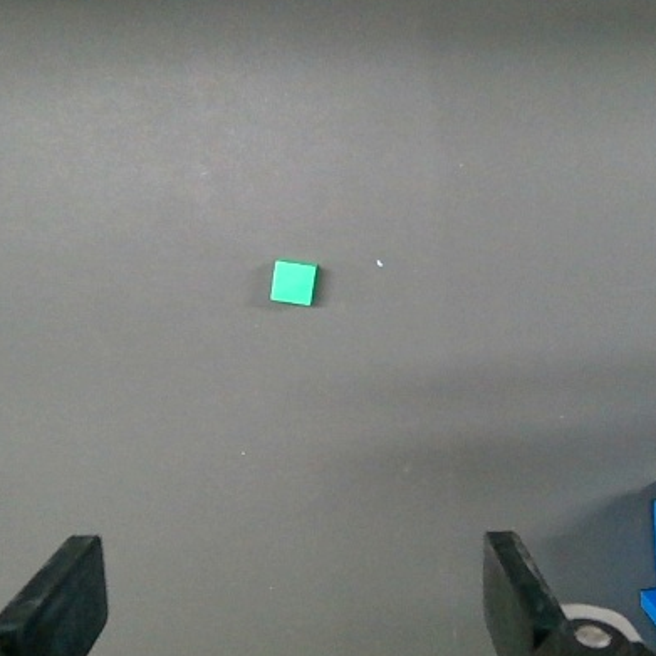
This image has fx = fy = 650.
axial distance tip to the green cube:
433 mm
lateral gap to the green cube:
left by 31 mm
